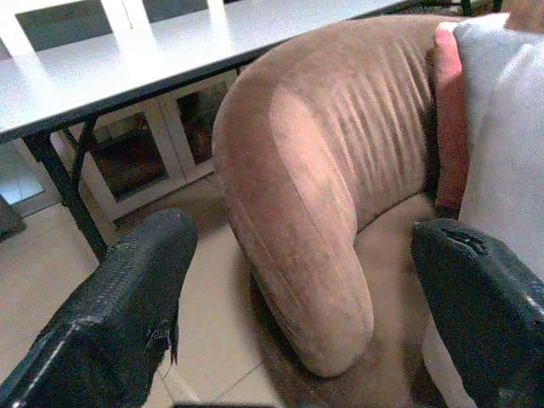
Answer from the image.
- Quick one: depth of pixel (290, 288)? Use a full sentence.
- From the lens, pixel (290, 288) is about 15.6 inches away.
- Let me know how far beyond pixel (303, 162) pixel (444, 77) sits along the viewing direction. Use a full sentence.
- Relative to pixel (303, 162), pixel (444, 77) is further back by 7.0 inches.
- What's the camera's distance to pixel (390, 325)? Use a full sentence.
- Seen from the camera, pixel (390, 325) lies at a depth of 21.0 inches.
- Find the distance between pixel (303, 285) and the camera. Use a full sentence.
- Pixel (303, 285) sits 15.6 inches from the camera.
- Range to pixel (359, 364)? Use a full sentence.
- The scene depth at pixel (359, 364) is 19.8 inches.
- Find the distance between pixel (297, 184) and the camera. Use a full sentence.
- Pixel (297, 184) appears at a camera distance of 17.2 inches.
